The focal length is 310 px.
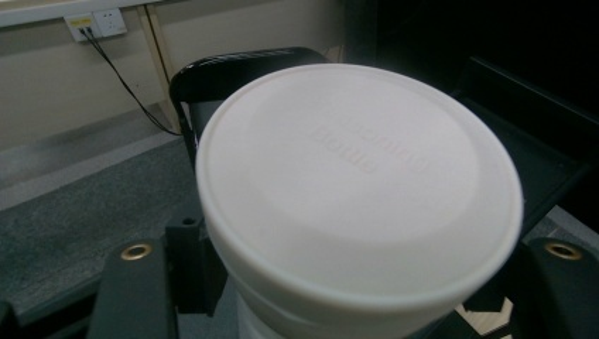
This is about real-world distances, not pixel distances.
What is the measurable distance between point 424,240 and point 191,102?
0.810 meters

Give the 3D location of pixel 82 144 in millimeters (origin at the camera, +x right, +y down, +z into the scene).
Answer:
(-1073, -124, 1503)

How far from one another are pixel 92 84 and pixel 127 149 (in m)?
0.367

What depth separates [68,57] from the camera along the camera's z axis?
3.691ft

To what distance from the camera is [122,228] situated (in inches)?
47.31

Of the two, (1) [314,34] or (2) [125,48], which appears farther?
(1) [314,34]

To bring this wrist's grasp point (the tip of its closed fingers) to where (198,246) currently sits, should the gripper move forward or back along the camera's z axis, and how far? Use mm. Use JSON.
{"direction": "back", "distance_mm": 26}

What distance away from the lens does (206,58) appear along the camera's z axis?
686 millimetres

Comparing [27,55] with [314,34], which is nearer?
[27,55]

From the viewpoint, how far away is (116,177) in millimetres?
1379

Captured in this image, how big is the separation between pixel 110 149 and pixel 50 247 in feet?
1.756

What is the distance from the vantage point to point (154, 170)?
55.75 inches

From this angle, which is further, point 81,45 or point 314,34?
point 314,34

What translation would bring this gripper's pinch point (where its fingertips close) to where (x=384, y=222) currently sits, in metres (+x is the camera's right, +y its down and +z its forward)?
(0.009, 0.004, -0.048)

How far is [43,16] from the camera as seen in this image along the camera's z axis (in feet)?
3.272

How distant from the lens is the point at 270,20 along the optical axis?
1.474 metres

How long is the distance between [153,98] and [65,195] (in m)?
0.557

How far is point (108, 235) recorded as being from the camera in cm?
117.7

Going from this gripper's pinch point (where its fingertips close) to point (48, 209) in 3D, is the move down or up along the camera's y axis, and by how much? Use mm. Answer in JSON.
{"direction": "down", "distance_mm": 156}

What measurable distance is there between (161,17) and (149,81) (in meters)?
0.282

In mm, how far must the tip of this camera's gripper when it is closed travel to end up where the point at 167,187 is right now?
1373

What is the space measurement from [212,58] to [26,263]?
3.477 ft

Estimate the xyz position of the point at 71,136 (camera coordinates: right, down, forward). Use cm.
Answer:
(-115.5, -17.0, 153.8)

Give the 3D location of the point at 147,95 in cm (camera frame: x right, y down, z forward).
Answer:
(-69.1, -33.8, 138.6)

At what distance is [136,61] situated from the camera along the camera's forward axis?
1263mm
